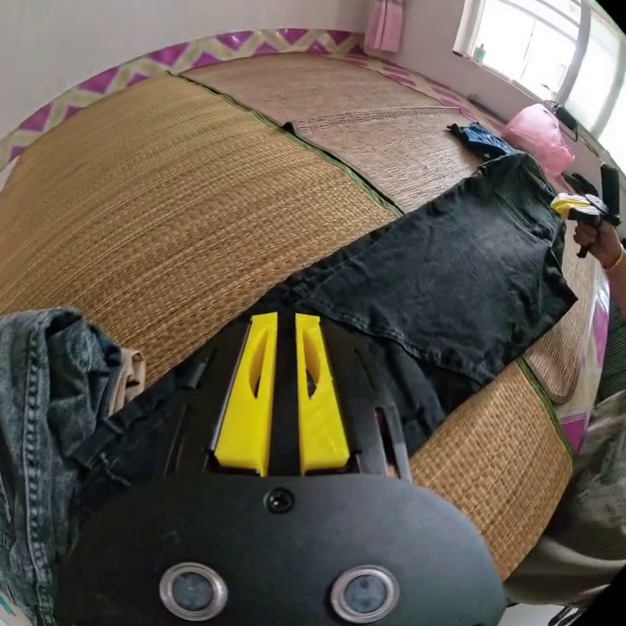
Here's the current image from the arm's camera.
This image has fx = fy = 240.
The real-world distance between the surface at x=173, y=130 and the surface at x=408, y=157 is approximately 74 cm.
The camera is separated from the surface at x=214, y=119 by 62 cm.
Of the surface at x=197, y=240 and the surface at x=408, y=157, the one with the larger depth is the surface at x=408, y=157.
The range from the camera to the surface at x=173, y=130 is 58 cm.
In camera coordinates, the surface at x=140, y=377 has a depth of 28 cm.
